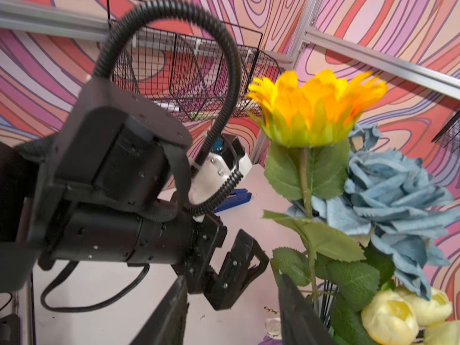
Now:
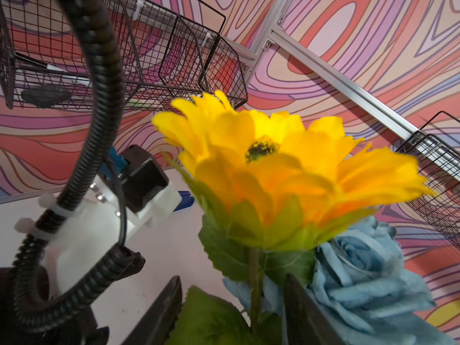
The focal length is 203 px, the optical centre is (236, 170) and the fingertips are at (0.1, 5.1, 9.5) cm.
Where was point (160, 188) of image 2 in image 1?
[241, 157]
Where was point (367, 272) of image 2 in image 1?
[386, 178]
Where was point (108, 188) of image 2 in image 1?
[216, 154]
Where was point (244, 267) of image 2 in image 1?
[297, 189]
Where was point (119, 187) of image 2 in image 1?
[221, 154]
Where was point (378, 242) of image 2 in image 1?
[401, 165]
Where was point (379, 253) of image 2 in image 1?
[399, 170]
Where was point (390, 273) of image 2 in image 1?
[402, 173]
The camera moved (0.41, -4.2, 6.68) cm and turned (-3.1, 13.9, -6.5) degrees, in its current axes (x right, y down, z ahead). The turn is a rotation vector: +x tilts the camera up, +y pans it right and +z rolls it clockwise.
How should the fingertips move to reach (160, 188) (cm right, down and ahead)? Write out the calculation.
Same point in image 1: (241, 157)
Lens distortion: small
With the camera's turn undone = (241, 157) rotated by (3.1, -13.9, 6.5) degrees = (193, 143)
Disparity in y = 143 - 188 = -45 px
Pixels from centre = 143 - 170 = -27 px
Depth = (focal length * move down - pixels from centre * move ahead) / disparity = (203 * (-4.2) - (-27) * 6.68) / (-45) = (-852.6 - (-180.36)) / (-45) = -672.24 / (-45) = 14.9 cm
Right of the camera = (x - centre x) * depth / focal length = (160 - 236) * 14.9 / 203 = -5.6 cm
Down from the camera = (y - centre y) * depth / focal length = (188 - 170) * 14.9 / 203 = 1.3 cm
Offset = (right, down, depth) - fingertips = (-5.6, 1.3, 14.9) - (0.1, 5.1, 9.5) = (-5.7, -3.8, 5.4) cm
Would closing now pinch that exact spot? no
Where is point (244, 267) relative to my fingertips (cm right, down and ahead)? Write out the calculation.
Same point in image 1: (297, 189)
Lens distortion: small
With the camera's turn undone = (297, 189) rotated by (3.1, -13.9, 6.5) degrees = (244, 181)
Disparity in y = 181 - 267 = -86 px
Pixels from centre = 181 - 170 = 11 px
Depth = (focal length * move down - pixels from centre * move ahead) / disparity = (203 * (-4.2) - 11 * 6.68) / (-86) = (-852.6 - 73.48) / (-86) = -926.08 / (-86) = 10.8 cm
Right of the camera ≈ 0.4 cm
Down from the camera ≈ 4.8 cm
Offset = (right, down, depth) - fingertips = (0.4, 4.8, 10.8) - (0.1, 5.1, 9.5) = (0.3, -0.3, 1.3) cm
Would closing now pinch that exact spot? maybe
